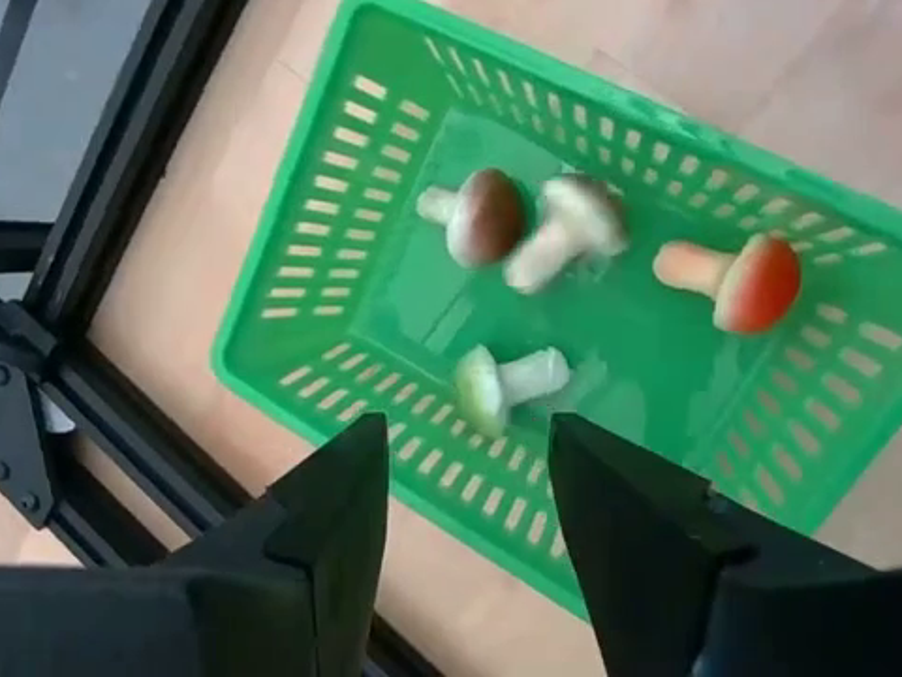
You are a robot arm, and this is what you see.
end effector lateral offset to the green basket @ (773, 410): 87 mm to the right.
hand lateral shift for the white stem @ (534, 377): 26 mm to the right.
